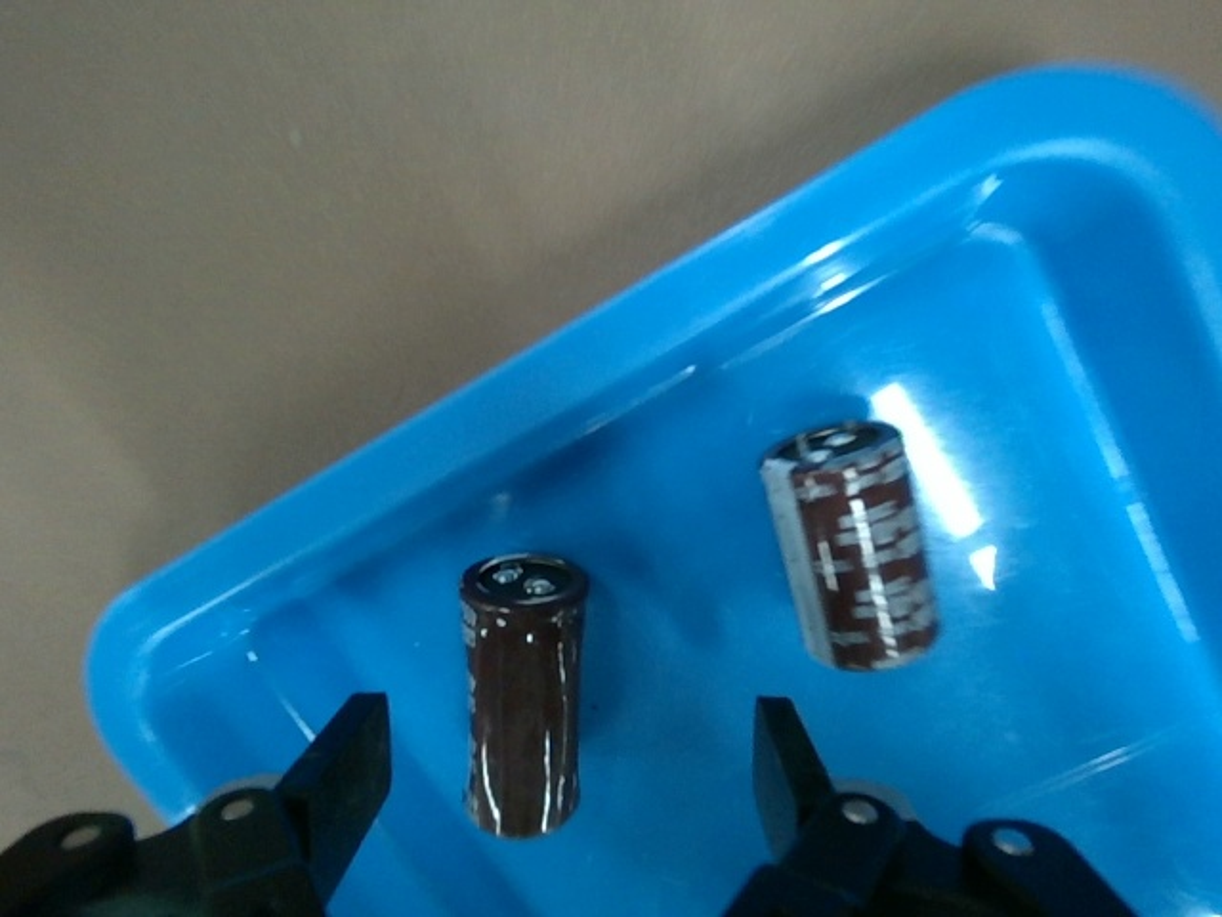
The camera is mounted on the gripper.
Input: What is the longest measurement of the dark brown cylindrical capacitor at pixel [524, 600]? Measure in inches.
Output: About 2.6 inches.
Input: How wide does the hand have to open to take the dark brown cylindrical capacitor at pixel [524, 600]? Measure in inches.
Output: About 0.9 inches.
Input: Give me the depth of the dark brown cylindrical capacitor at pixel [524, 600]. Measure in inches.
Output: About 6.3 inches.
